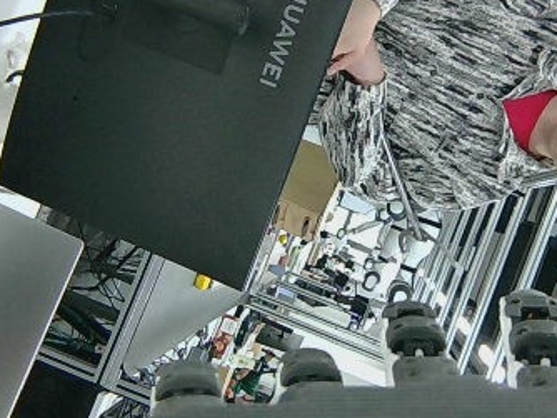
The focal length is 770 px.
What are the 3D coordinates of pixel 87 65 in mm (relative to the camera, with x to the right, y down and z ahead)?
(-204, -155, 850)

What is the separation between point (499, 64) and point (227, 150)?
2.779 ft

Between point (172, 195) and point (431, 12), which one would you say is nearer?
point (172, 195)

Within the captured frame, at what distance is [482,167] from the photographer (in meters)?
1.55

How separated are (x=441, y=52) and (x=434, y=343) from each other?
1.30 meters

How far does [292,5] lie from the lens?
0.78 meters

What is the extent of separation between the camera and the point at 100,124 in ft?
2.80

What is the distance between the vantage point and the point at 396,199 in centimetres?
163.7

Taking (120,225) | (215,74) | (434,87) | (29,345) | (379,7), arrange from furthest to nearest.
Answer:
(434,87)
(379,7)
(29,345)
(120,225)
(215,74)

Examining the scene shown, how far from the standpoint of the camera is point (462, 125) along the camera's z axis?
1.51m

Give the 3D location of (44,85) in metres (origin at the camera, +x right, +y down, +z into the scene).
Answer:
(-0.256, -0.136, 0.873)

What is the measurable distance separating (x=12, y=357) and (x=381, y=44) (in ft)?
2.94

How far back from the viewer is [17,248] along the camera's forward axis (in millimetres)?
979

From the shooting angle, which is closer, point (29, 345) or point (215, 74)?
point (215, 74)

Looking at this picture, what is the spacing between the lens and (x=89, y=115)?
0.86 meters

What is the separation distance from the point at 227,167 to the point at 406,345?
57.7 centimetres

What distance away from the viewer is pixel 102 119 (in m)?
0.85

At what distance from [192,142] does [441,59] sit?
2.624 feet

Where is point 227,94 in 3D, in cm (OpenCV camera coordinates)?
(-5.2, -11.9, 80.3)

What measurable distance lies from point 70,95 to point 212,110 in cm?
16.6

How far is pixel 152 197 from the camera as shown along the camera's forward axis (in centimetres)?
84.4

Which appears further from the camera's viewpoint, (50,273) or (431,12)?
(431,12)

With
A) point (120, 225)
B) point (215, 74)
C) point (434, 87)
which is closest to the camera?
point (215, 74)
